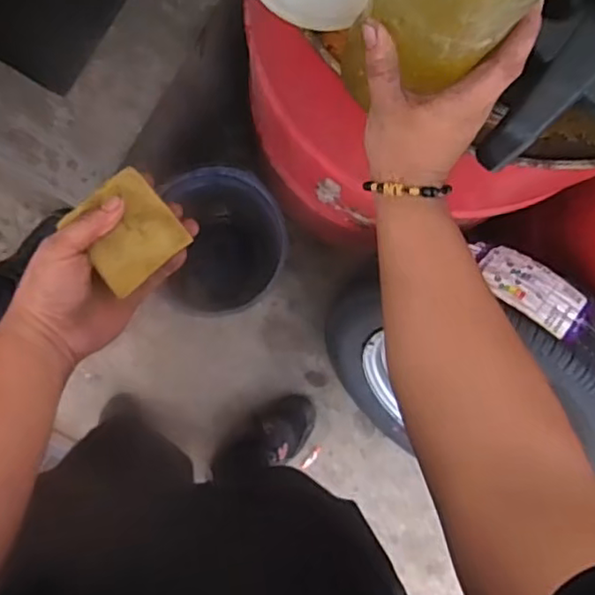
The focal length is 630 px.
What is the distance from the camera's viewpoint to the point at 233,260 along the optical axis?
1.367 metres

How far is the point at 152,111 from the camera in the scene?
931 millimetres

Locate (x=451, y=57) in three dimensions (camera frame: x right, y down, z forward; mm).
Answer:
(97, -150, 394)

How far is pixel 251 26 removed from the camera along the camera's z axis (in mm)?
793

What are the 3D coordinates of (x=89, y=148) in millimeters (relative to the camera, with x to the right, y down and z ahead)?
(-307, -220, 927)

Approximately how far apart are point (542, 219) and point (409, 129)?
0.728 m

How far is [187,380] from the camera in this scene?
141.1 cm

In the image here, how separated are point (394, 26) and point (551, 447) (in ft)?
0.916

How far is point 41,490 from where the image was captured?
735 millimetres

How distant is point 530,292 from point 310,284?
2.159 feet

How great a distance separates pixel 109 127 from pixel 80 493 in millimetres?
518

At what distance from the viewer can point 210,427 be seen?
1418 millimetres

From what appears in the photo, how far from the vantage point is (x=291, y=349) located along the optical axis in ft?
4.591

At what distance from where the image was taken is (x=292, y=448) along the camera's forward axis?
136.6 cm

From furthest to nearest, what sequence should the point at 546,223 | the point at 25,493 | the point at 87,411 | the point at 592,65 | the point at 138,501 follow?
1. the point at 87,411
2. the point at 546,223
3. the point at 138,501
4. the point at 592,65
5. the point at 25,493

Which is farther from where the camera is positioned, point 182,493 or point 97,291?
point 182,493

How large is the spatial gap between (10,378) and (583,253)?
86.3cm

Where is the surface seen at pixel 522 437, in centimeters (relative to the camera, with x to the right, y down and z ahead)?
(13.4, 8.4, 37.5)

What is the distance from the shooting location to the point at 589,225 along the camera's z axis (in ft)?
3.119

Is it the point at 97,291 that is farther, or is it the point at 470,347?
the point at 97,291

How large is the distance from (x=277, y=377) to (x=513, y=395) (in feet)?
3.429

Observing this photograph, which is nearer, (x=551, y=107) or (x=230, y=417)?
(x=551, y=107)

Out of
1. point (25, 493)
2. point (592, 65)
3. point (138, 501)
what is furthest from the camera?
point (138, 501)
